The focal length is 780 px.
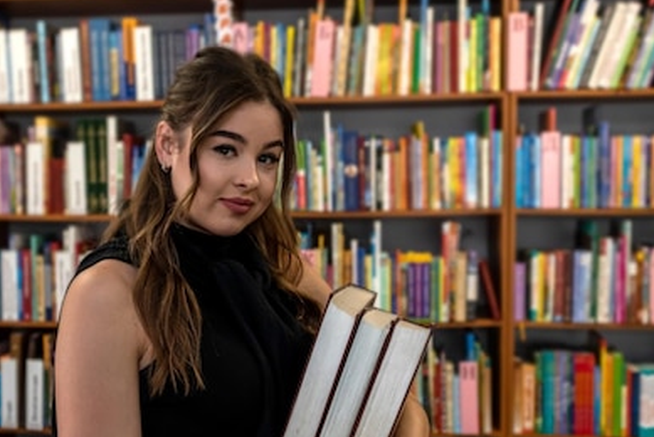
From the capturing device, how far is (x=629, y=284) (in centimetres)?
262

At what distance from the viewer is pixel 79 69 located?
2.66 meters

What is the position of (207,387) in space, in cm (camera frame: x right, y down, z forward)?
(-16, 22, 100)

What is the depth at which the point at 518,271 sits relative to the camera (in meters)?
2.62

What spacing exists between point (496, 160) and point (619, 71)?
0.48m

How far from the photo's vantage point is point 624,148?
263 centimetres

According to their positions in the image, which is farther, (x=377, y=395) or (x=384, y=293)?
(x=384, y=293)

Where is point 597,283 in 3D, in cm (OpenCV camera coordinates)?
(89, 22, 263)

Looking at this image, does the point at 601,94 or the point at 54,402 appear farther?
the point at 601,94

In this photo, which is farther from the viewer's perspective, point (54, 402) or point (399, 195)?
point (399, 195)

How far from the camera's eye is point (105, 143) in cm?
267

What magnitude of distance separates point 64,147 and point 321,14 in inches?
40.0

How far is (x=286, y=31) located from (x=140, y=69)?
0.51 m

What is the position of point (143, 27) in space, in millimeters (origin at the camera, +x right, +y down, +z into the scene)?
(-625, -649, 2657)

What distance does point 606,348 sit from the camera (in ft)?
8.76

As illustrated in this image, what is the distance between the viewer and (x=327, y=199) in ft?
8.72

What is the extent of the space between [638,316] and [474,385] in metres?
0.58

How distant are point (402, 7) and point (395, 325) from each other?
1903 millimetres

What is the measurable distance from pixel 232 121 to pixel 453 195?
170 centimetres

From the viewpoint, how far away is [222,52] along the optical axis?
3.60 ft

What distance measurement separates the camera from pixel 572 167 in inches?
104
